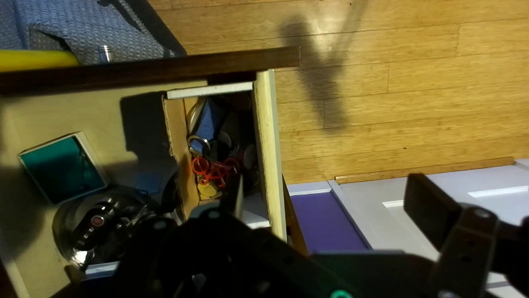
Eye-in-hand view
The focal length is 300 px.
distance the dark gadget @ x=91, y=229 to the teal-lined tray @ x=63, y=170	8cm
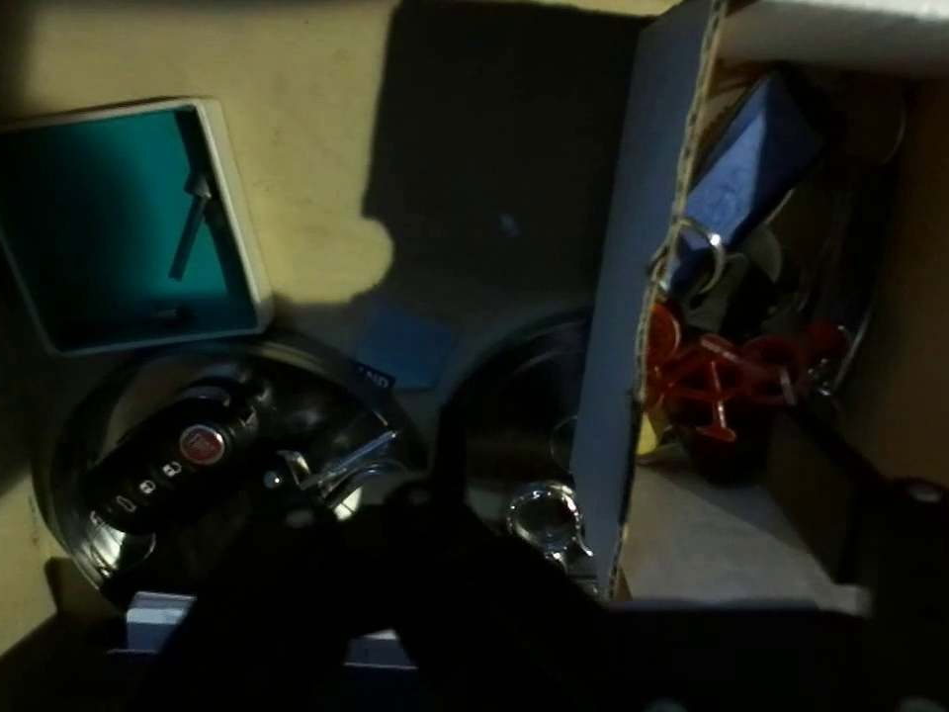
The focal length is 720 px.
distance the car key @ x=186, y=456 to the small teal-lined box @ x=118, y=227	8cm
